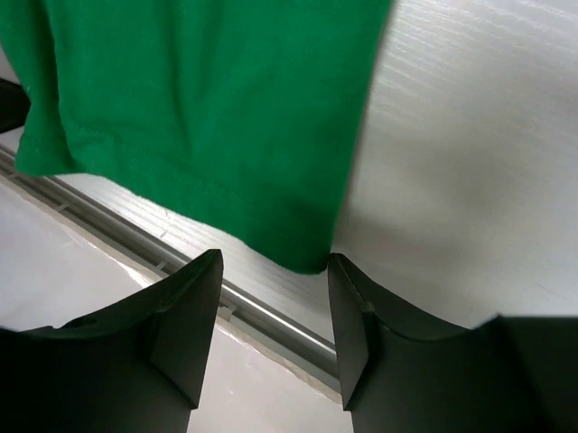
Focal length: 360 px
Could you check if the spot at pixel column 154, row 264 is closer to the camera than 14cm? no
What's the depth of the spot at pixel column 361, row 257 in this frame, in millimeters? Looking through the camera, the spot at pixel column 361, row 257 is about 147mm away.
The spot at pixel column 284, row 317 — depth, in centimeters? Measured from the camera, the spot at pixel column 284, row 317 is 19.7cm away.
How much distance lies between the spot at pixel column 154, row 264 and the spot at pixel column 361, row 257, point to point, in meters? The actual distance between the spot at pixel column 154, row 264 and the spot at pixel column 361, row 257 is close to 0.149m.
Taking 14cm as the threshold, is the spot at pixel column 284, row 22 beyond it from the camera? no
